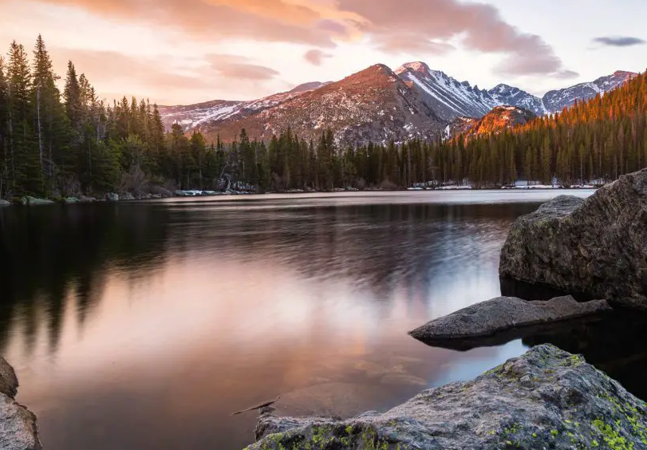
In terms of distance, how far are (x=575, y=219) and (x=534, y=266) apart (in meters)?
2.61

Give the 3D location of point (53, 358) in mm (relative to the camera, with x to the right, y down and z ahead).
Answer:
(-5981, 2967, 10326)

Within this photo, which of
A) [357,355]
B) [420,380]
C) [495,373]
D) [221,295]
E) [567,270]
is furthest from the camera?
[221,295]

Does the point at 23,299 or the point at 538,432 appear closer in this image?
the point at 538,432

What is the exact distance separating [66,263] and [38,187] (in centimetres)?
6940

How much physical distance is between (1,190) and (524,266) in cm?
8403

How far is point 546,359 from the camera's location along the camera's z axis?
16.4 feet

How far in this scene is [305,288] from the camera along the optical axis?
17.3 m

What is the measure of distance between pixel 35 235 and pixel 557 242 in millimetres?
35328

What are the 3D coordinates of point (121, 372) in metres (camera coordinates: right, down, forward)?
(-4.16, 3.05, 9.54)

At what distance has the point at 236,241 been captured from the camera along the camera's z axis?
3181 cm

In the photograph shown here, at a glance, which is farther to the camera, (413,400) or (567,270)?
(567,270)

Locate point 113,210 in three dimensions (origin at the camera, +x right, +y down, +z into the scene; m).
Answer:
(-30.37, -2.17, 66.55)

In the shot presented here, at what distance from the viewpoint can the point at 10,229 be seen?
37.9m

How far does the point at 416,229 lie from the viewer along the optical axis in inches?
1412

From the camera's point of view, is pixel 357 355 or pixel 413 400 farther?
pixel 357 355

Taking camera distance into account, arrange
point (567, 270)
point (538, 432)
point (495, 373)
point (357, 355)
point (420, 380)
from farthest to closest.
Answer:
point (567, 270) > point (357, 355) > point (420, 380) > point (495, 373) > point (538, 432)

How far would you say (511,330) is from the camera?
424 inches

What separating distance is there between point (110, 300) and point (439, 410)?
14.5m

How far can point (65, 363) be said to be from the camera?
32.9 feet

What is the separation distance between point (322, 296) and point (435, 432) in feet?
40.3

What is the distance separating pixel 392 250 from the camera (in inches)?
996

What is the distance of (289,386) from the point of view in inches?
334
